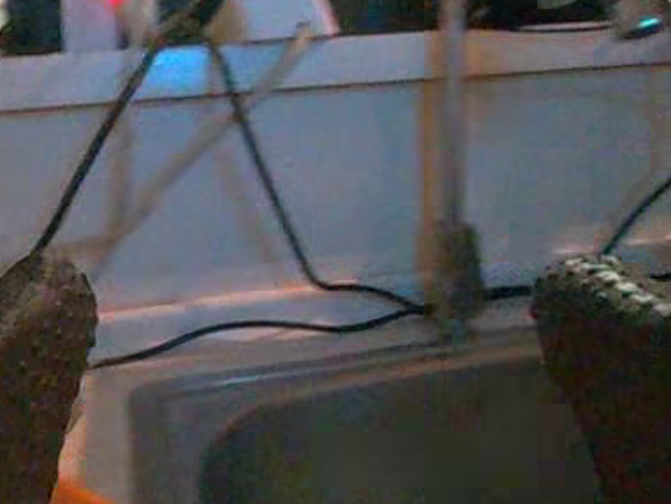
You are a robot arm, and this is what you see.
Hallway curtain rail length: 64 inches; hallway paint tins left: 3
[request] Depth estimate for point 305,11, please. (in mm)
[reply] Approx. 504mm.
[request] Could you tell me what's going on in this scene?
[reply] Two dark gripper fingers reach in from the sides over a grey, sink-like basin with a pale rim. Black cables run along the back of the rim and up a pale wall to a ledge. A blurry upright post stands near the middle, and various items sit along the ledge at the top.
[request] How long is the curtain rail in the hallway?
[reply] 64 inches
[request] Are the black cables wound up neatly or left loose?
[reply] The black cables are left loose rather than wound up.
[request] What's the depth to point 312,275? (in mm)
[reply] Approx. 574mm.
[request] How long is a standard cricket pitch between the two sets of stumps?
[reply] A standard cricket pitch is 22 yards long, which is about 20 metres.
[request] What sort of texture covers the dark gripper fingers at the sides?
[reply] Small bumps or dots
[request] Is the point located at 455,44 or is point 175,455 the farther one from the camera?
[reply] The point located at 455,44.
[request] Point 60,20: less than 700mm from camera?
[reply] Yes.
